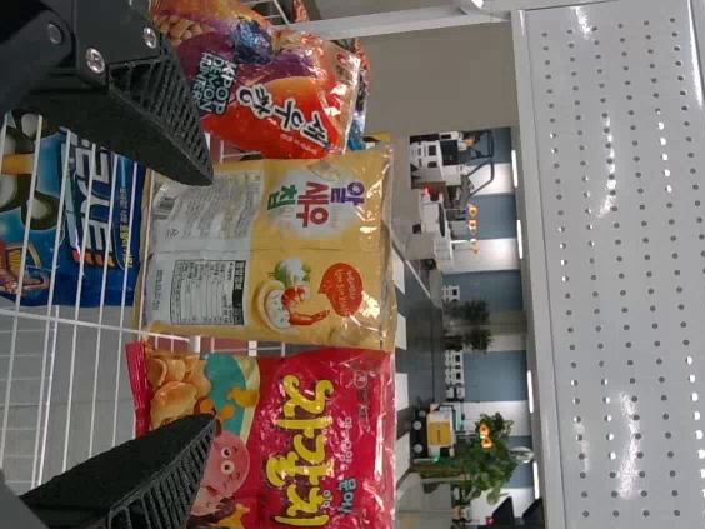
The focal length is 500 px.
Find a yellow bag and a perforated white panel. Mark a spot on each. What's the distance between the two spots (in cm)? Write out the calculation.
Yellow bag: at (268, 250), depth ≈ 42.1 cm
Perforated white panel: at (639, 302), depth ≈ 44.6 cm
Offset in the image plane ≈ 33.3 cm
Depth offset = 44.6 - 42.1 = 2.5 cm
Distance = √(offset in the image plane² + depth offset²) = √(33.3² + 2.5²) = 33.4 cm
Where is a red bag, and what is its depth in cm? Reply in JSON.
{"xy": [281, 444], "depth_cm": 40.3}
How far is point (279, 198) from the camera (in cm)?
43.7
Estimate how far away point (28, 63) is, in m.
0.086
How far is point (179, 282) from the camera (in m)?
0.419
